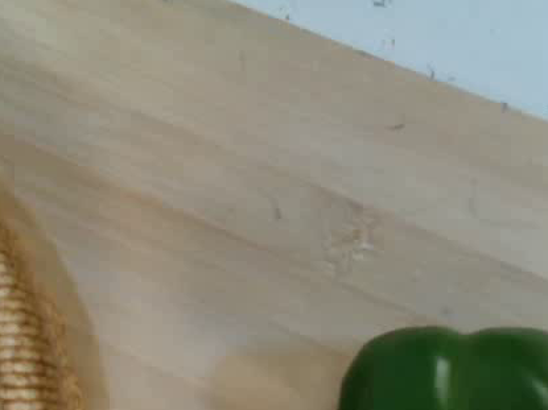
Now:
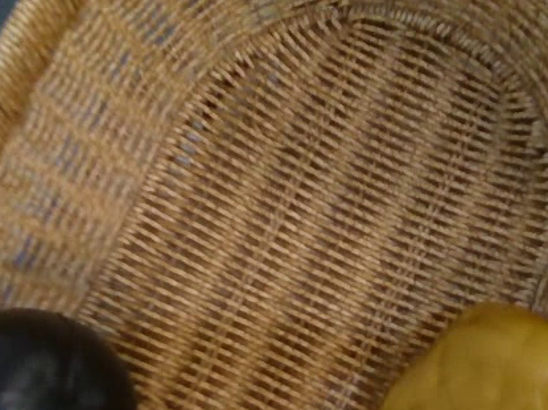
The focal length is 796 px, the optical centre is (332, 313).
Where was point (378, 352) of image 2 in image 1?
out of view
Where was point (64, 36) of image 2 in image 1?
out of view
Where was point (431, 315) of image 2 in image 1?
out of view
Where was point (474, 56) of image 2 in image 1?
out of view
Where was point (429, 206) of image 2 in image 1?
out of view
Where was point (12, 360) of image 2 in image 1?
out of view
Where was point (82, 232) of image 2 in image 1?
out of view
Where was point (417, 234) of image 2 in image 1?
out of view
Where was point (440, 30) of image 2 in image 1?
out of view
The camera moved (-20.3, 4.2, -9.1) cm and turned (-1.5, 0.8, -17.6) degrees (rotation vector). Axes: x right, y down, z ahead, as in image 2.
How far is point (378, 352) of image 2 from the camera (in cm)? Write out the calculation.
In image 1: out of view, so can't triangulate
Depth: about 33.1 cm
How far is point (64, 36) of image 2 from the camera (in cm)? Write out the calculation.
In image 1: out of view, so can't triangulate
Depth: about 30.9 cm
